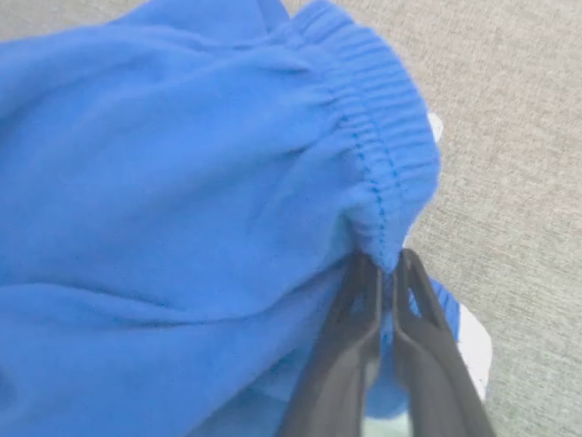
- Which of the spot at pixel column 492, row 176 and the spot at pixel column 573, row 434 is at the greater distance from the camera?
- The spot at pixel column 492, row 176.
- Say the depth of the spot at pixel column 490, row 150.
- 0.159 m.
- Report the depth value at the spot at pixel column 277, row 249.
- 0.096 m.
- When you look at this photo, can you tell me which of the two, the spot at pixel column 239, row 309 or the spot at pixel column 524, row 301, is positioned farther away from the camera that took it?
- The spot at pixel column 524, row 301.
- From this vantage point, how far off is the spot at pixel column 256, row 224?
- 0.097 m.
- Can you measure the spot at pixel column 239, row 309 to the spot at pixel column 277, row 249?
- 0.015 m.
